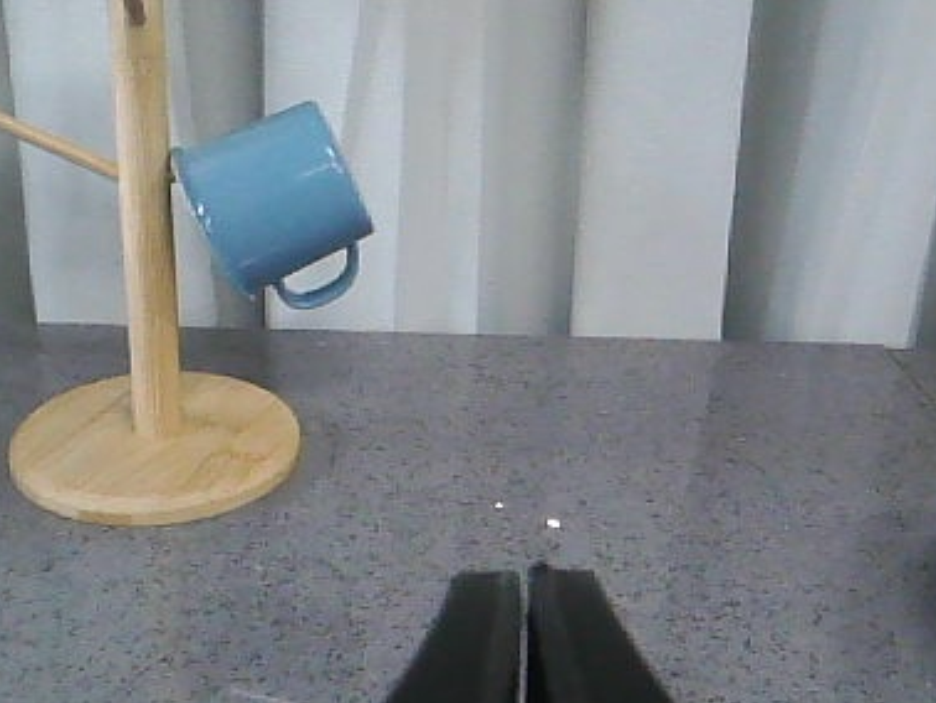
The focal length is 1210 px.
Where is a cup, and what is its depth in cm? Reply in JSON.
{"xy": [271, 189], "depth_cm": 51.6}
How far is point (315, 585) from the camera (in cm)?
50.1
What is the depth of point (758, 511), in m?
0.582
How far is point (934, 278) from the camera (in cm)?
78.5
